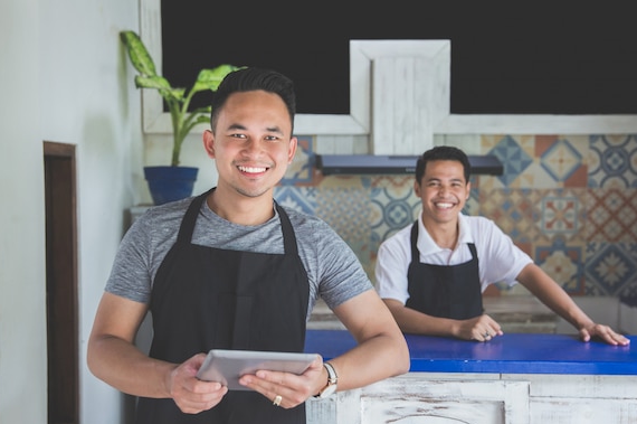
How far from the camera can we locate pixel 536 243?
4.44 metres

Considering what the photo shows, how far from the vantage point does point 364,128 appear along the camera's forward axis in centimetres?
435

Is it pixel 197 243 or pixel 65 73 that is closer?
pixel 197 243

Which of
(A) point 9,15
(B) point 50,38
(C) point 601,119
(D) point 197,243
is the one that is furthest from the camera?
(C) point 601,119

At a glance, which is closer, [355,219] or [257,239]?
[257,239]

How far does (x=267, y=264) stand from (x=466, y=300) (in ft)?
5.83

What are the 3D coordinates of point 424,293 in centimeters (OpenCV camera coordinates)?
(46, 36, 310)

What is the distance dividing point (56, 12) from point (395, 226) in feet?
7.65

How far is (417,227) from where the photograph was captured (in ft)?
10.2

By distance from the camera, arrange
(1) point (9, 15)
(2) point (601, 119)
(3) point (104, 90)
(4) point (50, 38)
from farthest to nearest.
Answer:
(2) point (601, 119)
(3) point (104, 90)
(4) point (50, 38)
(1) point (9, 15)

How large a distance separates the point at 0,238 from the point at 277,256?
0.95 metres

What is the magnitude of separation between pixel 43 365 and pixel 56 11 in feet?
4.82

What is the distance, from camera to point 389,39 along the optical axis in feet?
14.2

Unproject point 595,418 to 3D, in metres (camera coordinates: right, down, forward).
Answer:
(0.82, 0.61, 2.09)

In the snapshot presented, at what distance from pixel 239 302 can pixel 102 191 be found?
2.30m

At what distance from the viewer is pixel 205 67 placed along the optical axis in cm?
434

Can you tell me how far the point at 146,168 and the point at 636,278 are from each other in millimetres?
3059

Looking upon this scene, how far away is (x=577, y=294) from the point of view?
4.44 m

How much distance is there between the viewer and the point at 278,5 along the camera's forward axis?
4294 mm

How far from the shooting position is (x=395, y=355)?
1550 millimetres

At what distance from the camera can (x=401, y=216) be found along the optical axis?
442cm

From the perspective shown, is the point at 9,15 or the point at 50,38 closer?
the point at 9,15

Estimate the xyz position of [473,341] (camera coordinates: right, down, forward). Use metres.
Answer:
(0.51, 0.43, 2.35)
